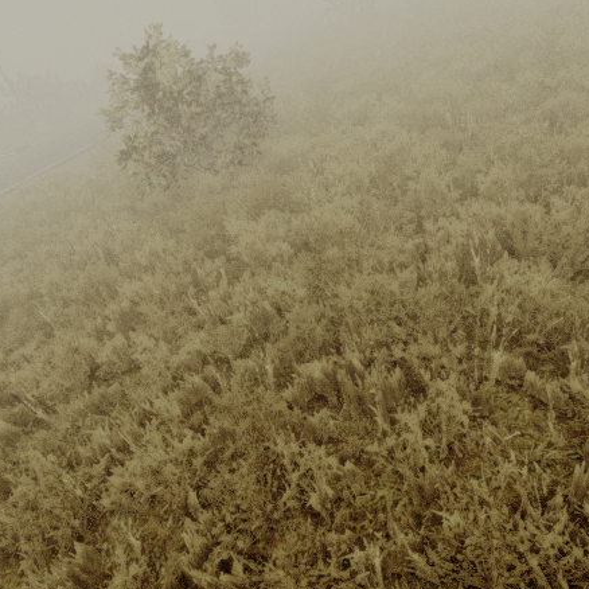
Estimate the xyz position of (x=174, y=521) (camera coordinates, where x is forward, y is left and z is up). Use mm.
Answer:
(3123, 887, -1632)

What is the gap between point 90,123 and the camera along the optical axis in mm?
21286

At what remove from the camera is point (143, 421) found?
3674 millimetres

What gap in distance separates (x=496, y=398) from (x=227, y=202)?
202 inches

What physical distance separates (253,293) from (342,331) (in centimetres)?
113

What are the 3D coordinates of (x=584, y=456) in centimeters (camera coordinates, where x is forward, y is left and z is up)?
(284, -171, -96)

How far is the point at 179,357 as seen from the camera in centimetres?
410

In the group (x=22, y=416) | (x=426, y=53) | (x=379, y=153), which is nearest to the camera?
(x=22, y=416)

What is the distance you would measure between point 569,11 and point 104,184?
1159 centimetres

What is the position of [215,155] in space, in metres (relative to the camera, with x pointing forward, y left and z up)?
(9.53, 1.83, 3.19)

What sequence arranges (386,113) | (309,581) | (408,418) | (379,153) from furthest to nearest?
(386,113), (379,153), (408,418), (309,581)

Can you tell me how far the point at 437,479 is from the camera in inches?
101

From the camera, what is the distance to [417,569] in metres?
2.56

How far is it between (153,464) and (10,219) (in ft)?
31.3

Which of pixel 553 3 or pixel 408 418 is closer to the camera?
pixel 408 418

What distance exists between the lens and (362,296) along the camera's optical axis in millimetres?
3822

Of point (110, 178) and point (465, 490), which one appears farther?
point (110, 178)

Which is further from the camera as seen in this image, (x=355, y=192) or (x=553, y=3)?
(x=553, y=3)

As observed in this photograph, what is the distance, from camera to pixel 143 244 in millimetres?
6094

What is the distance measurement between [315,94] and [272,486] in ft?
36.6

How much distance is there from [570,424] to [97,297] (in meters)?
5.08

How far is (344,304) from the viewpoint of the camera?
3.66 metres
